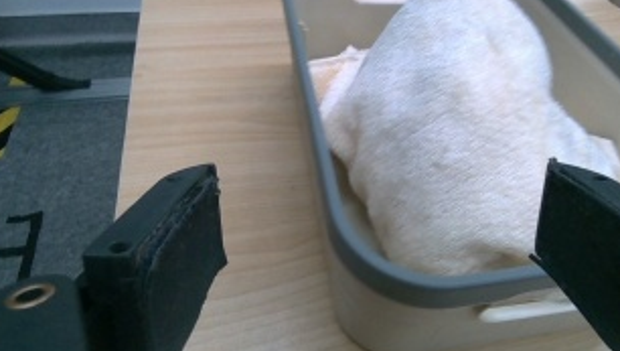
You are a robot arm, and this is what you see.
The real-world distance between the cloth at pixel (456, 124) and the spot at (485, 256) is approximately 2.1 inches.
Depth comparison of the spot at (357, 266) and the spot at (234, 205): the farther is the spot at (234, 205).
The camera sees the spot at (610, 98) at a depth of 10.0 inches.
Between the spot at (59, 179) and the cloth at pixel (456, 124), the one more in the foreground is the cloth at pixel (456, 124).
Looking through the camera, the spot at (485, 256) is about 6.7 inches away.
